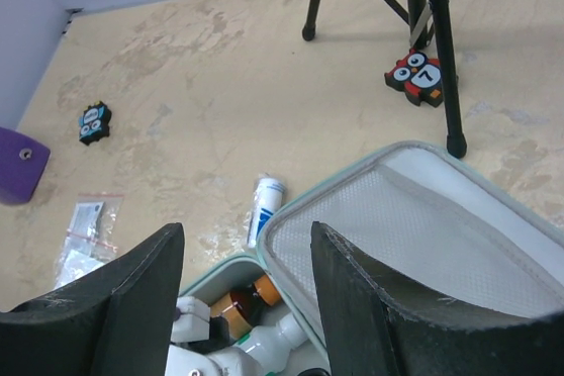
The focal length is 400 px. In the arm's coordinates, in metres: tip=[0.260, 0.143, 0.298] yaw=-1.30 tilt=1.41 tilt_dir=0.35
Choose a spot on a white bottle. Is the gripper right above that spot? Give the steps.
White bottle: pixel (268, 345)
Going straight down, the gripper lands at: (372, 337)
Error right in the picture ≈ -0.086 m
Error up in the picture ≈ -0.007 m
Picture right, in the arm's axes = (cos(yaw), sin(yaw)) = (cos(-1.30), sin(-1.30)) = (0.267, -0.964)
Picture up, in the arm's axes = (-sin(yaw), cos(yaw)) = (0.964, 0.267)
Move = error right × picture right + error up × picture up = -0.086 × (0.267, -0.964) + (-0.007) × (0.964, 0.267) = (-0.030, 0.081) m
Goal = tip + move = (0.260, 0.143) + (-0.030, 0.081) = (0.230, 0.224) m
Length of the move = √((-0.030)² + 0.081²) = 0.086 m
Lined up (within 0.02 m)? 0.086 ≥ 0.02, so no
